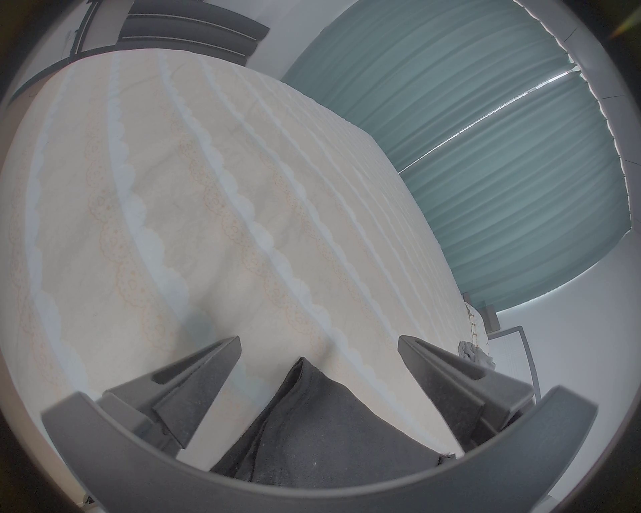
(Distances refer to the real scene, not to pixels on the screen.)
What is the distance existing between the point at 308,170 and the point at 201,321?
0.737 ft

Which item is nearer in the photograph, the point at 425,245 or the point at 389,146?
the point at 425,245

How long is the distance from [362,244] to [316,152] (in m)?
0.180

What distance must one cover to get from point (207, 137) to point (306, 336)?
0.210 metres

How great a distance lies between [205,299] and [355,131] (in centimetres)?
88.3

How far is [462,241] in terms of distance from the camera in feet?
4.197

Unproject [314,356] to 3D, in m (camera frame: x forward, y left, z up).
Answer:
(0.129, 0.004, -0.081)

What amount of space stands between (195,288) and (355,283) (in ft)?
0.535

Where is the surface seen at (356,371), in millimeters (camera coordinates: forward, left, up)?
(149, -36, -114)

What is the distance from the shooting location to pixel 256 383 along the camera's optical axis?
0.092 metres

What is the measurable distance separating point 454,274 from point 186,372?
1959mm

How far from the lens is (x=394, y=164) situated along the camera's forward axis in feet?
4.355

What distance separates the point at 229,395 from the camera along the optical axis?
0.078m

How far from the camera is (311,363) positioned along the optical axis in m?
0.124

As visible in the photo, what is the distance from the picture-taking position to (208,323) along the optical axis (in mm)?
89

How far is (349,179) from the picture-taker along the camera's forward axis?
323 mm

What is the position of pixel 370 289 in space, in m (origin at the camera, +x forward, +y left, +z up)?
(0.221, -0.067, -0.044)

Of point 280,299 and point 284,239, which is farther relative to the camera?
point 284,239

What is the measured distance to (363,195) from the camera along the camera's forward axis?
33.8 centimetres

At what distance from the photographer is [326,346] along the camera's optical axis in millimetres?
140

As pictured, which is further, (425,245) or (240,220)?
(425,245)

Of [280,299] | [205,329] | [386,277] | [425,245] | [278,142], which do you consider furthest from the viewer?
[425,245]

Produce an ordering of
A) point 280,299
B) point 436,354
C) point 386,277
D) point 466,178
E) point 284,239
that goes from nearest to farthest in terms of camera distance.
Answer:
point 436,354 < point 280,299 < point 284,239 < point 386,277 < point 466,178
